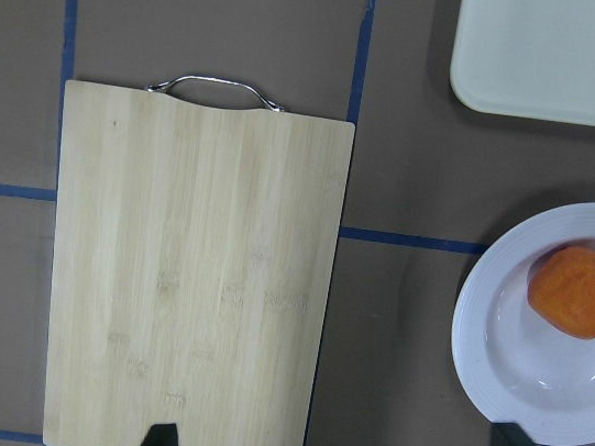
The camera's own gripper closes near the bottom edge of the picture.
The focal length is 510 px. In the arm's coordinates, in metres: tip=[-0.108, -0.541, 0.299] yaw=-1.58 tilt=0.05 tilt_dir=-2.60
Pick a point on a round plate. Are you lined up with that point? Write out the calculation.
Round plate: at (535, 377)
Going straight down, the gripper lands at: (298, 268)
Gap right in the image ~ 0.217 m
Gap up in the image ~ -0.108 m
Image right, in the arm's axes = (cos(yaw), sin(yaw)) = (cos(-1.58), sin(-1.58)) = (-0.009, -1.000)
Image up, in the arm's axes = (-sin(yaw), cos(yaw)) = (1.000, -0.009)
Move = gap right * image right + gap up * image up = 0.217 * (-0.009, -1.000) + (-0.108) * (1.000, -0.009) = (-0.110, -0.216) m
Goal = tip + move = (-0.108, -0.541) + (-0.110, -0.216) = (-0.218, -0.757) m
Length of the move = sqrt((-0.110)**2 + (-0.216)**2) = 0.242 m
Lined up (within 0.02 m)? 0.242 >= 0.02, so no
